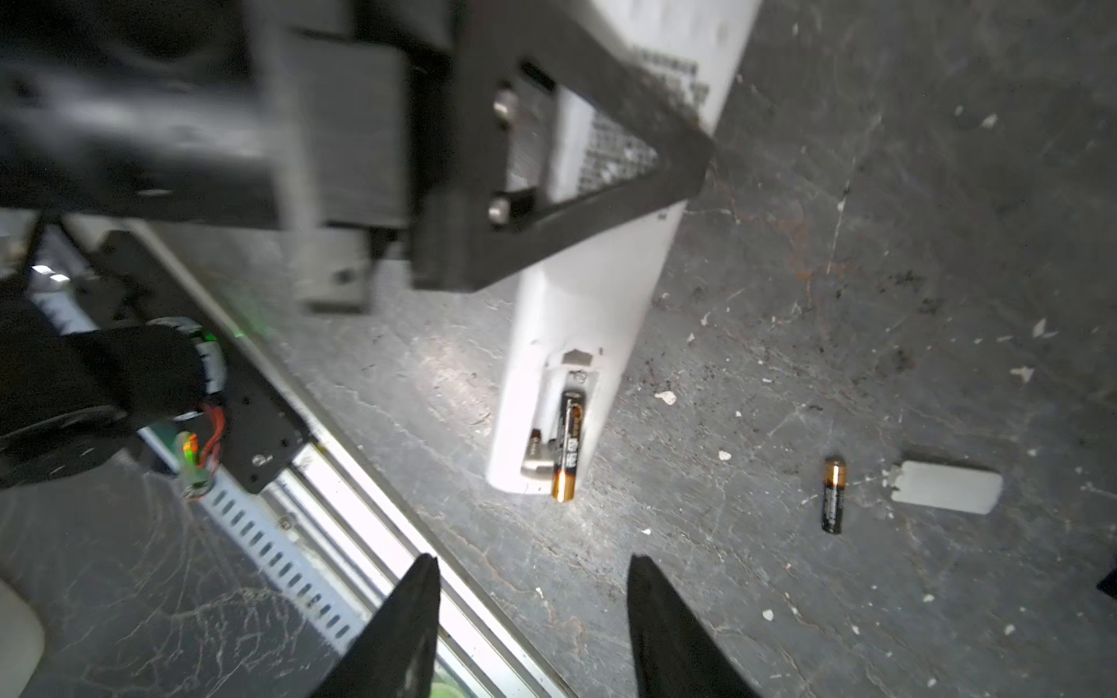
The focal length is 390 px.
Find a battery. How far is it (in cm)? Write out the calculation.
Position in the image: (835, 466)
Endpoints: (829, 533), (837, 457)
Size in pixels = sqrt((837 - 829)**2 + (533 - 457)**2) = 76 px
Real size ~ 4.6 cm
Distance from the camera = focal length * real size / size in pixels = 390 * 4.6 / 76 = 23.6 cm
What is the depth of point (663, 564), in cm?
27.3
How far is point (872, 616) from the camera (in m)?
0.259
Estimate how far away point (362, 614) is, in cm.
31.0
